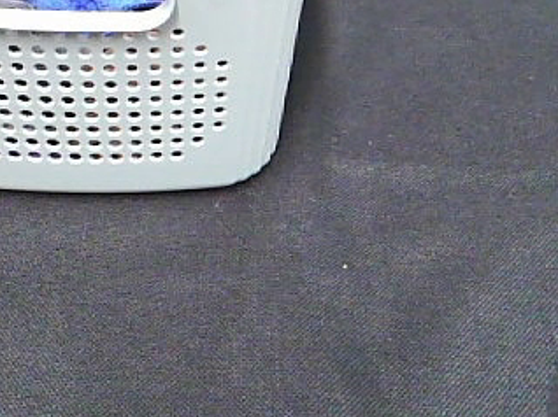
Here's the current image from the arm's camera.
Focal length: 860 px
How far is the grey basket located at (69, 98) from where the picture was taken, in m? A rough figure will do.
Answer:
0.40 meters
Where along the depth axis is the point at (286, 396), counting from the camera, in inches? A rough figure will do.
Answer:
16 inches
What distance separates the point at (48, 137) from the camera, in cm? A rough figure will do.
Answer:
42 centimeters
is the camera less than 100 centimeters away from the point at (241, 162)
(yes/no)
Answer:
yes
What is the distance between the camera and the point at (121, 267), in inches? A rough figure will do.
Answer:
17 inches
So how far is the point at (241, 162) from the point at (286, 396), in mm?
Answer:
129 millimeters
